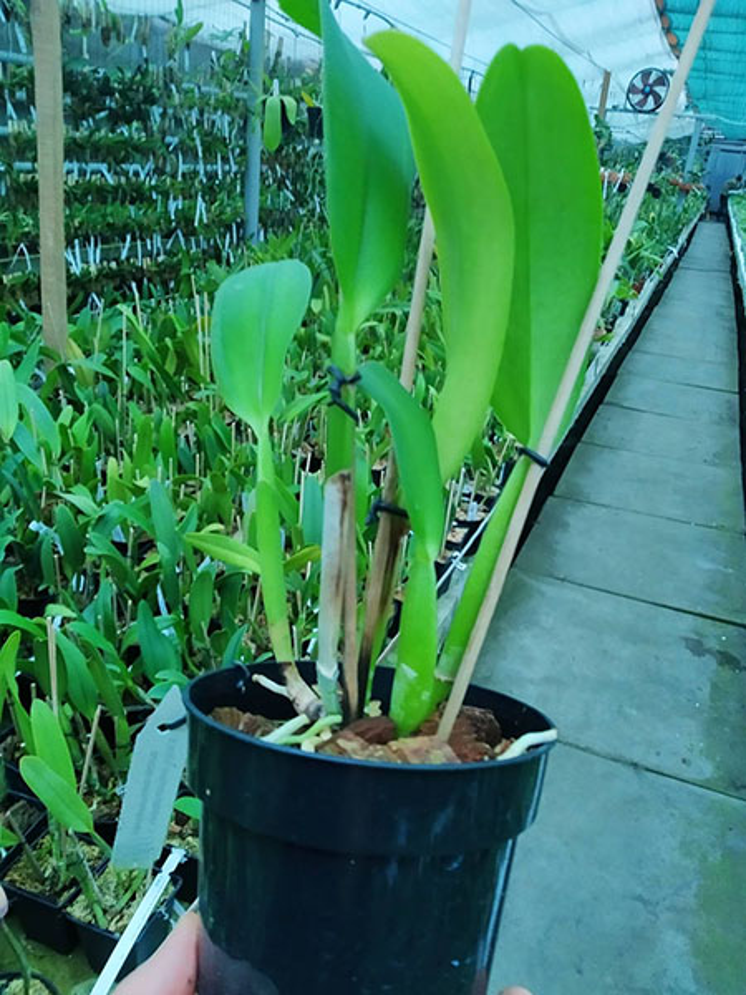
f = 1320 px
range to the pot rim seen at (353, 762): 17.0 in.
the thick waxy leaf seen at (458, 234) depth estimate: 18.0 in.
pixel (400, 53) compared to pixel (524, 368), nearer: Pixel (400, 53).
